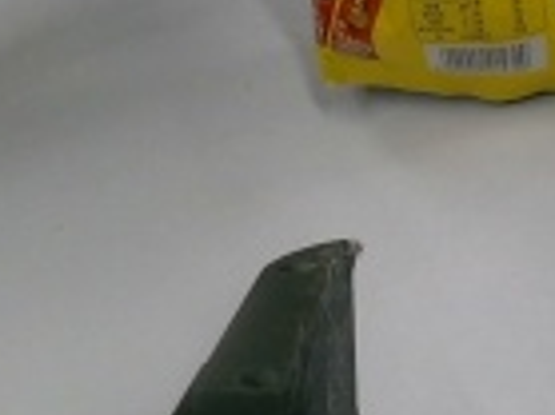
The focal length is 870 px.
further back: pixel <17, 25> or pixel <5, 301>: Pixel <17, 25>.
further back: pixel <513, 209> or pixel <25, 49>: Pixel <25, 49>.
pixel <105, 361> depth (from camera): 25 cm.
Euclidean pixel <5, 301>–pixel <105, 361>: 5 cm.
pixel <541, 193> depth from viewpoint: 23 cm.
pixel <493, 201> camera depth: 24 cm.
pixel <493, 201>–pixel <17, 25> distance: 24 cm.
